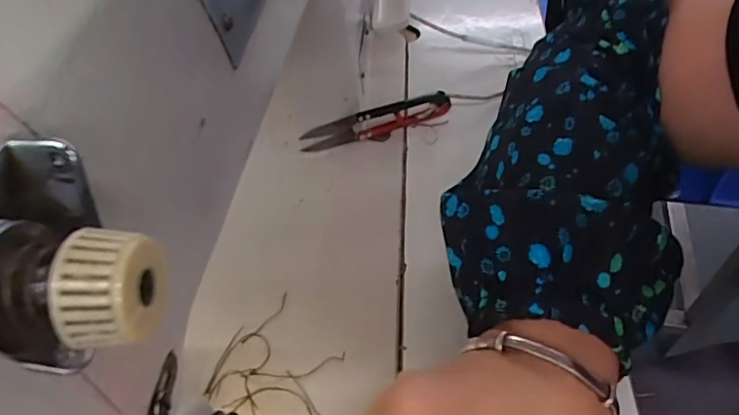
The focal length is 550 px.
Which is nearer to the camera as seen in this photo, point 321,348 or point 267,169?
point 321,348

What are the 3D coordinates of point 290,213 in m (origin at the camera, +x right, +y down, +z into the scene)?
(-0.051, 0.004, 0.349)

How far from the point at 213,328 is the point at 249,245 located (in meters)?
0.06

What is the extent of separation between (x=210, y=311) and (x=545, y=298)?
18.3 cm

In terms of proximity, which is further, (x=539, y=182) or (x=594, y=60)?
(x=594, y=60)

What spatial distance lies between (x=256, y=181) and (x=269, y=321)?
96 mm

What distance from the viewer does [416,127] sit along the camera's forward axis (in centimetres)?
38.4

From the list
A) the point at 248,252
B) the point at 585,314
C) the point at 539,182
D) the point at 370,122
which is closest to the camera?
the point at 585,314

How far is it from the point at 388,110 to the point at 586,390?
8.90 inches

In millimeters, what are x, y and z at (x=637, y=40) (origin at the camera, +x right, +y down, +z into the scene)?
(141, -88, 289)

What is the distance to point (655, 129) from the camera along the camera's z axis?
0.921 ft

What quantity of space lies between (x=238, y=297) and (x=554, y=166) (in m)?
0.18

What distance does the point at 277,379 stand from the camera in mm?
280

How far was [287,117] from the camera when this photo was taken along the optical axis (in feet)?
1.14

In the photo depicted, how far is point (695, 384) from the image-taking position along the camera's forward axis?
0.44 m

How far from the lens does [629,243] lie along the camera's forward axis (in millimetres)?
227

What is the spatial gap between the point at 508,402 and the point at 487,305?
0.161ft

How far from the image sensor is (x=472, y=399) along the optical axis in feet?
0.62

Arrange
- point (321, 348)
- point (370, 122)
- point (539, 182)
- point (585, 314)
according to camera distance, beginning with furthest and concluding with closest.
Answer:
1. point (370, 122)
2. point (321, 348)
3. point (539, 182)
4. point (585, 314)

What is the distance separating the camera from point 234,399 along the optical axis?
0.27 meters

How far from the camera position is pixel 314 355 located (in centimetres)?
28.8

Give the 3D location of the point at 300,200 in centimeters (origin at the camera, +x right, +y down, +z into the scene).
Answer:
(-4.4, -0.5, 35.2)

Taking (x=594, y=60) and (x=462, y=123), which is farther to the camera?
(x=462, y=123)
